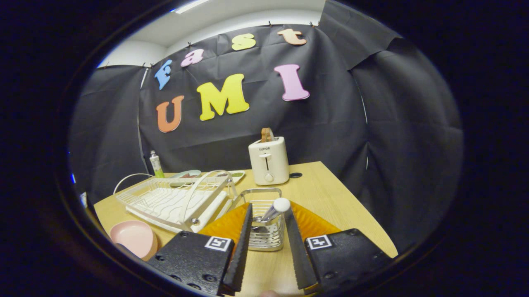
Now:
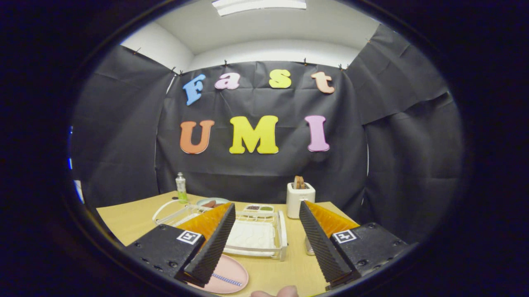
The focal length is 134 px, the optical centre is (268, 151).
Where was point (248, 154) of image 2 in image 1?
[219, 118]
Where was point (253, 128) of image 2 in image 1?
[220, 90]
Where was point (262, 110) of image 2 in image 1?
[226, 72]
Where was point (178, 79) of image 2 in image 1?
[150, 71]
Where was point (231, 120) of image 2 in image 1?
[198, 89]
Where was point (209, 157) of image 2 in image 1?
[183, 130]
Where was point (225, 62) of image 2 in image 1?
[189, 43]
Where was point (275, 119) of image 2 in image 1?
[241, 76]
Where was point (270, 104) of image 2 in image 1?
[234, 65]
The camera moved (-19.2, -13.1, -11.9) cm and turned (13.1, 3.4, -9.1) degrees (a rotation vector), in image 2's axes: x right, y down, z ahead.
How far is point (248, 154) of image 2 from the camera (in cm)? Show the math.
In image 1: (219, 118)
Lens distortion: too large to triangulate
Estimated depth ≈ 89.7 cm
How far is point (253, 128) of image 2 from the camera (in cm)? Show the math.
In image 1: (220, 90)
Lens distortion: too large to triangulate
Estimated depth ≈ 91.6 cm
